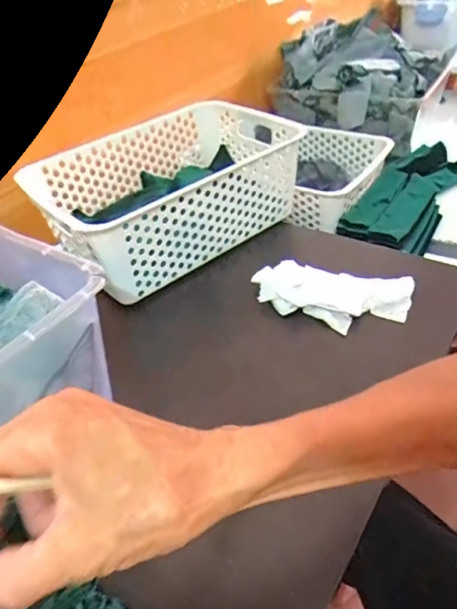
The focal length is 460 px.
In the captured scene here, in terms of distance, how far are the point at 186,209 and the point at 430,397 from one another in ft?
1.09

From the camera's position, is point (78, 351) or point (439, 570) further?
point (439, 570)

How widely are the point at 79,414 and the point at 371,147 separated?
29.23 inches

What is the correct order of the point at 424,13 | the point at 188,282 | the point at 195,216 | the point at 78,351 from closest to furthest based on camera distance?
1. the point at 78,351
2. the point at 195,216
3. the point at 188,282
4. the point at 424,13

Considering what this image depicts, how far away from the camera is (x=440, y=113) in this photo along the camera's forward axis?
3.696 feet

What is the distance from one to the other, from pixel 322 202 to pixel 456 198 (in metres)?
0.56

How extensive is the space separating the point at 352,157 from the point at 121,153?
0.41m

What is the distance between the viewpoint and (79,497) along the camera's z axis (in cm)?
17.9

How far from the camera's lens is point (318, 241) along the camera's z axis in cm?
59.4

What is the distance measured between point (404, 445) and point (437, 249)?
1.779 ft

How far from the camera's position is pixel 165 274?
52.4 cm

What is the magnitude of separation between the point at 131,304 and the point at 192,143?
11.94 inches

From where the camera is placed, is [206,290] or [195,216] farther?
[206,290]

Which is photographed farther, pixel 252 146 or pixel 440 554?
pixel 252 146

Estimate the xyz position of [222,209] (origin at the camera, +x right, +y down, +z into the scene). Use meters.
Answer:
(-0.007, -0.109, 0.531)

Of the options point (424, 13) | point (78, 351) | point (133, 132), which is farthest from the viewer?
point (424, 13)

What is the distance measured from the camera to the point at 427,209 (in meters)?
0.72

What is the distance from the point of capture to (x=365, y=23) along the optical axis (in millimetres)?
1008

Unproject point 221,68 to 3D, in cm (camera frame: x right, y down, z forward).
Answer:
(-1.3, -47.2, 92.7)

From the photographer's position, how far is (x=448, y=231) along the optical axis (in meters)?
1.16

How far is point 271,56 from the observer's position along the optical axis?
0.95 m

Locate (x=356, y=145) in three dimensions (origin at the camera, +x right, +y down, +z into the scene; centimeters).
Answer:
(22.3, -27.6, 80.6)

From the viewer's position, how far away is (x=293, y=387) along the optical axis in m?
0.60
